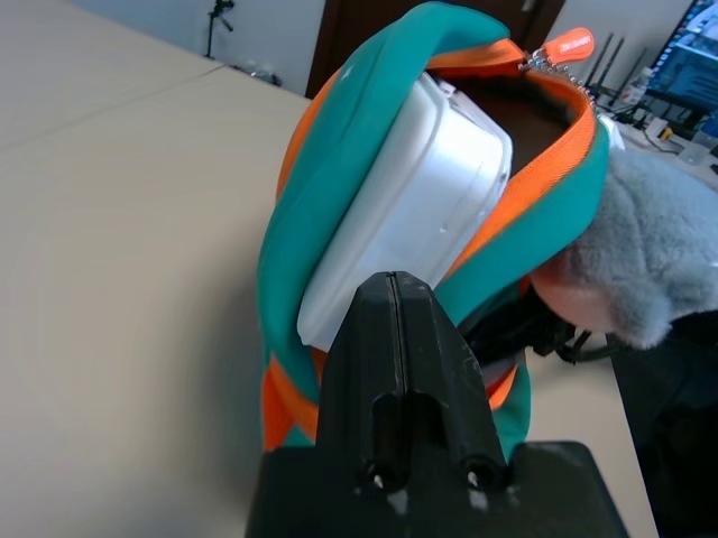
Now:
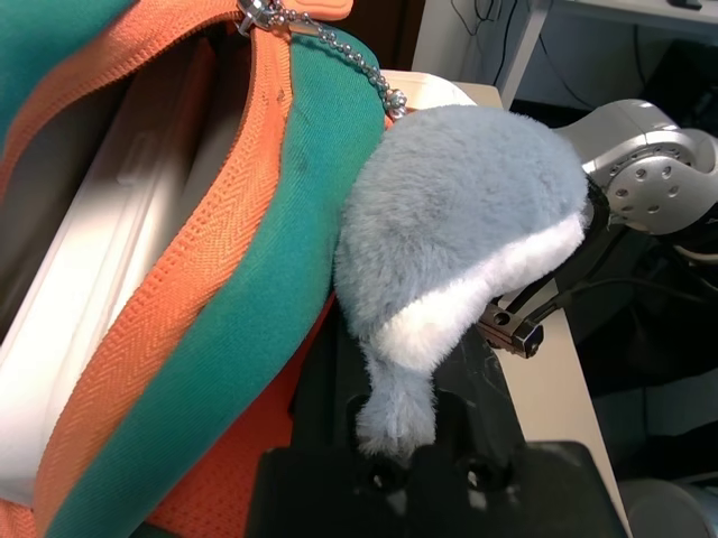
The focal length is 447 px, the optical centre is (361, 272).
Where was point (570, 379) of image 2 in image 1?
[615, 430]
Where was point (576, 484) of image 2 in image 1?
on the gripper
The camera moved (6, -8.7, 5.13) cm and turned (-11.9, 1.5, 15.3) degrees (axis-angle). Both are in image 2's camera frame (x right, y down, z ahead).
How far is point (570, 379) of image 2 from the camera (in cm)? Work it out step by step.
Same point in image 1: (615, 430)
Lens distortion: small
With the camera's turn undone = (615, 430) rotated by (11.9, -1.5, -15.3) degrees = (611, 265)
Disparity in y = 265 - 379 = -114 px
Pixels from centre = 265 - 272 = -7 px
Depth = (focal length * move down - pixels from centre * move ahead) / disparity = (447 * (-8.7) - (-7) * 5.13) / (-114) = (-3888.9 - (-35.91)) / (-114) = -3852.99 / (-114) = 33.8 cm
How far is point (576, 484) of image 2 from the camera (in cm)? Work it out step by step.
Same point in image 1: it moves with the camera, so can't triangulate
Depth ~ 6.1 cm
